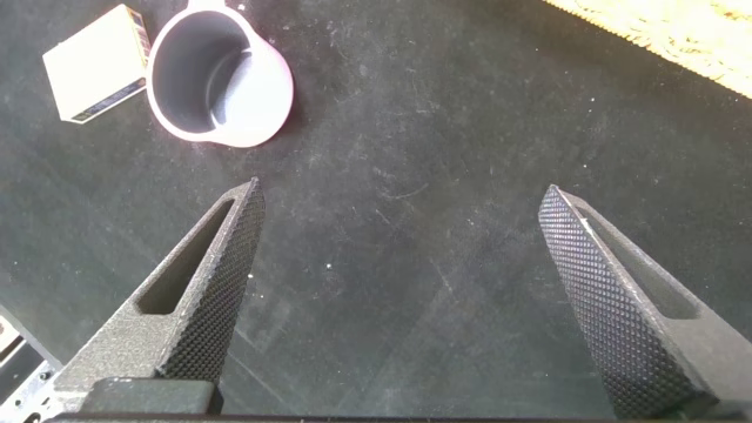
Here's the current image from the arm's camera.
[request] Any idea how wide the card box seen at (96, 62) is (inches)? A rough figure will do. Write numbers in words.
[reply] three inches
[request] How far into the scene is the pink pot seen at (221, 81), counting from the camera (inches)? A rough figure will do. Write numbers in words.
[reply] twelve inches
